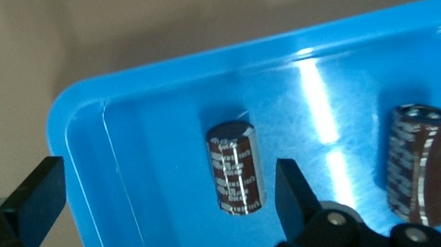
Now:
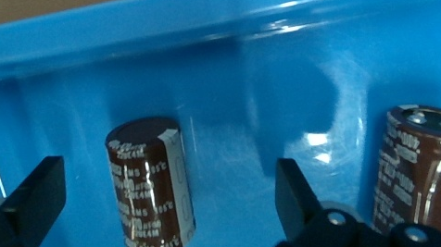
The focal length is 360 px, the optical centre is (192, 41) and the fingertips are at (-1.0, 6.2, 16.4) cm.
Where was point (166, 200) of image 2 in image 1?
[250, 175]
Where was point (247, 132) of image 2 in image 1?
[297, 129]
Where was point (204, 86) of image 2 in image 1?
[266, 99]
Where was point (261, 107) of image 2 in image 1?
[305, 112]
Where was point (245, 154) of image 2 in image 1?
[296, 143]
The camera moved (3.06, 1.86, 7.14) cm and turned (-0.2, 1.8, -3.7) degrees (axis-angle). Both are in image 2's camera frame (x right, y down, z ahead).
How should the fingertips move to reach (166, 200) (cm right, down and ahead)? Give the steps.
In image 1: (250, 175)
Lens distortion: small
Without the rotation = (250, 175) rotated by (0.2, -1.8, 3.7) degrees = (230, 176)
Shift in x = 230 - 166 = 64 px
Pixels from centre = 230 - 192 = 38 px
Depth = (focal length * move right - pixels from centre * move ahead) / shift = (360 * 3.06 - 38 * 7.14) / 64 = (1101.6 - 271.32) / 64 = 830.28 / 64 = 13.0 cm
Right of the camera = (x - centre x) * depth / focal length = (166 - 192) * 13.0 / 360 = -0.9 cm
Down from the camera = (y - centre y) * depth / focal length = (200 - 41) * 13.0 / 360 = 5.7 cm
From the fingertips = (right, down, depth) - fingertips = (-0.9, 5.7, 13.0) - (-1.0, 6.2, 16.4) = (0.1, -0.5, -3.4) cm
If I closed now, would that point be between the fingertips? maybe
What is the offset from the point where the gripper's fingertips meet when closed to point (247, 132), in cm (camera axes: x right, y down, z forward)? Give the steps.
In image 1: (297, 129)
Lens distortion: small
Without the rotation = (297, 129) rotated by (0.2, -1.8, 3.7) degrees = (279, 133)
Shift in x = 279 - 247 = 32 px
Pixels from centre = 279 - 192 = 87 px
Depth = (focal length * move right - pixels from centre * move ahead) / shift = (360 * 3.06 - 87 * 7.14) / 32 = (1101.6 - 621.18) / 32 = 480.42 / 32 = 15.0 cm
Right of the camera = (x - centre x) * depth / focal length = (247 - 192) * 15.0 / 360 = 2.3 cm
Down from the camera = (y - centre y) * depth / focal length = (132 - 41) * 15.0 / 360 = 3.8 cm
From the fingertips = (right, down, depth) - fingertips = (2.3, 3.8, 15.0) - (-1.0, 6.2, 16.4) = (3.3, -2.4, -1.4) cm
If I closed now, would that point be between the fingertips? no
